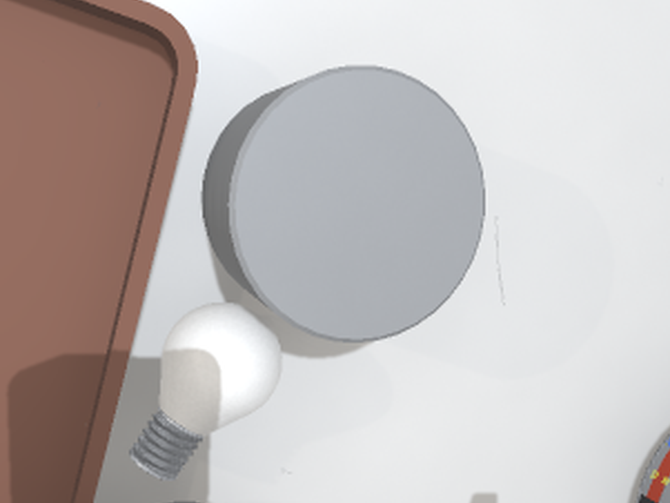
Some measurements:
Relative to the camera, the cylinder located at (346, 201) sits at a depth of 0.13 meters.
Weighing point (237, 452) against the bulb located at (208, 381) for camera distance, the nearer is the bulb located at (208, 381).
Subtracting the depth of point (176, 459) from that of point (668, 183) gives 0.05 meters.
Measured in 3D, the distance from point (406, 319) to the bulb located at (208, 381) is 0.04 meters.
